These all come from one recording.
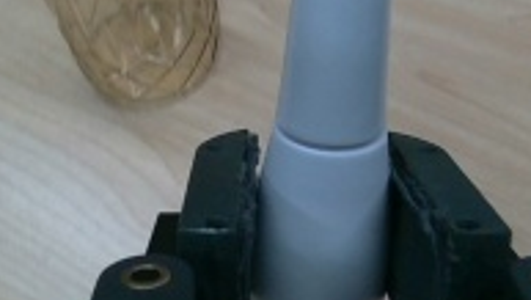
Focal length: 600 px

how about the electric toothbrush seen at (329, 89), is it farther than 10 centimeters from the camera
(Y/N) N.
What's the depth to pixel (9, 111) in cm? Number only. 28.9
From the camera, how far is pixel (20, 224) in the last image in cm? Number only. 25.9
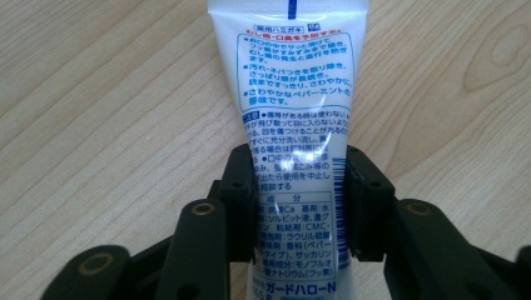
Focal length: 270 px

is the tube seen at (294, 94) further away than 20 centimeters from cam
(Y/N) N.
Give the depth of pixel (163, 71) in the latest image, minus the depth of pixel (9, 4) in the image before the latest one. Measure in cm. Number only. -20.6
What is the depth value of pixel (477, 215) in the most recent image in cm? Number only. 12.1
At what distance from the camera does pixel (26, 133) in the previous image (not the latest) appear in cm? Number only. 28.2
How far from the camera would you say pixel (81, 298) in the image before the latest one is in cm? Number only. 24.2
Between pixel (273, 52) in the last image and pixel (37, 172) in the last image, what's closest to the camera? pixel (273, 52) in the last image
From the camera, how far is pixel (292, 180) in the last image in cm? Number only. 8.0
